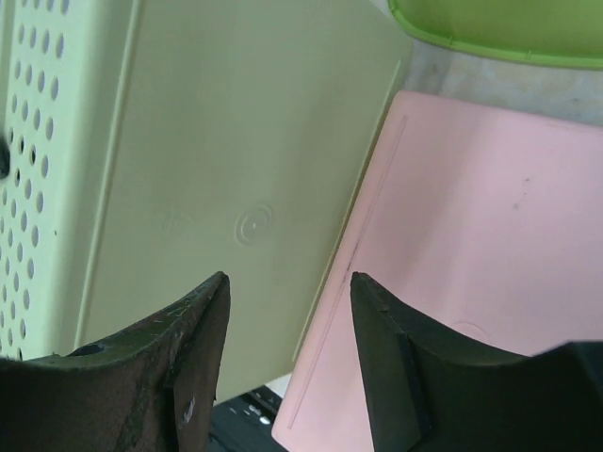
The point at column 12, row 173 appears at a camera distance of 16.5 cm.
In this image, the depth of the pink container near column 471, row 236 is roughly 20.9 cm.
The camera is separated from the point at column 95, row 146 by 13.1 cm.
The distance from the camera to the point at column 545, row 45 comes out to 25.3 cm.
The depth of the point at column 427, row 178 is 22.3 cm.
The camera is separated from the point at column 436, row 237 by 21.9 cm.
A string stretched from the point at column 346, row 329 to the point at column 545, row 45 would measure 23.9 cm.
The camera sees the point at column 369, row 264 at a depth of 24.0 cm.
